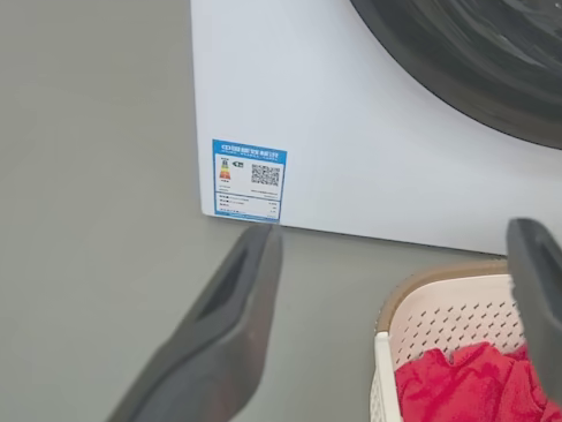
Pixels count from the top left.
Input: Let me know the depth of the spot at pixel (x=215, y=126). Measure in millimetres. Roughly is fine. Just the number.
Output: 514
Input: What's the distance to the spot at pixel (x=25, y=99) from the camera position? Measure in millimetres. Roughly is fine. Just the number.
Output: 731
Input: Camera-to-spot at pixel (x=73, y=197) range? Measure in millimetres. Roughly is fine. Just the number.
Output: 644
